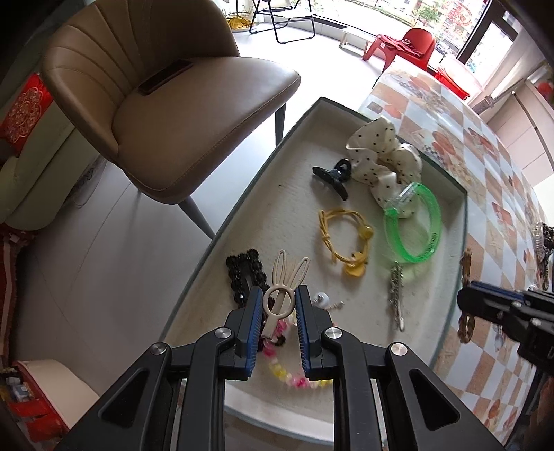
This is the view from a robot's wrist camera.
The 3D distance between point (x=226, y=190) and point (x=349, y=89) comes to 103.3 cm.
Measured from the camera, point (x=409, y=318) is 16.8 cm away.
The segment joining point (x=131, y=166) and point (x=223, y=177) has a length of 49.2 cm.
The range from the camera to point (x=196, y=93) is 39.5 cm.
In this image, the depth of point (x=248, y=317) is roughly 9.3 cm.
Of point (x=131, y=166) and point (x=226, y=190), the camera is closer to point (x=131, y=166).
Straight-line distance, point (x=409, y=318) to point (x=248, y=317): 16.4 cm.
